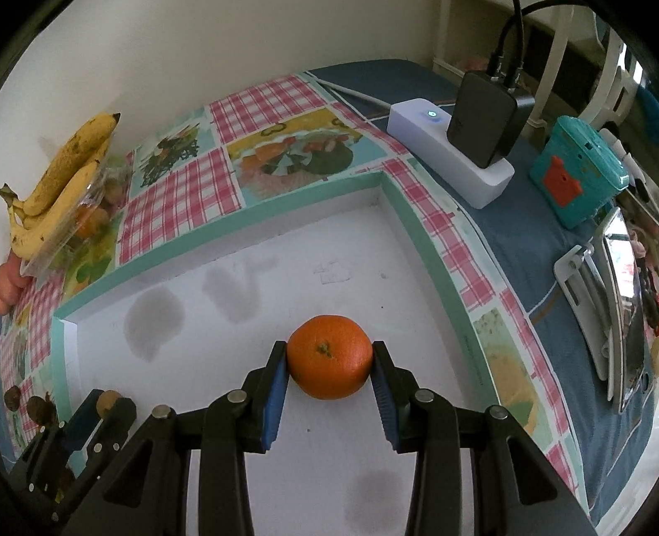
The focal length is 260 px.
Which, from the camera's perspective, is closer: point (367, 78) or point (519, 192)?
point (519, 192)

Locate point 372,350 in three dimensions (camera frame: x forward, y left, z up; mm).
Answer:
(109, -20, -37)

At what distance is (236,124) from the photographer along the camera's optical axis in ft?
0.783

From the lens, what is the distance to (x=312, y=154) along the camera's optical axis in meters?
0.191

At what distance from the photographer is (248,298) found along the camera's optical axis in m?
0.147

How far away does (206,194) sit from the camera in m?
0.185

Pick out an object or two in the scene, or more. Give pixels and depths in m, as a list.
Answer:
- orange (329, 357): 0.099 m

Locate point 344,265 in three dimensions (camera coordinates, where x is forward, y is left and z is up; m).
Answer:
(0.150, -0.009, 0.001)

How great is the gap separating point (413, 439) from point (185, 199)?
0.735 ft

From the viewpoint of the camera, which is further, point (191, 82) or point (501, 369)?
point (191, 82)

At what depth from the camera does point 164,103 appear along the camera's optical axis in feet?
0.784

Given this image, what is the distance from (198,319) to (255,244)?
0.061m

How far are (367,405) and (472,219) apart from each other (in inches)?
5.46

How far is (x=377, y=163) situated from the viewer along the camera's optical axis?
17.8cm

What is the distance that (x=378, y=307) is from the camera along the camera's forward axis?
139mm

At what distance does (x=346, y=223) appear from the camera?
16.2 centimetres

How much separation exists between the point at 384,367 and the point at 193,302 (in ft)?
0.405

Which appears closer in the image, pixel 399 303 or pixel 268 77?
pixel 399 303
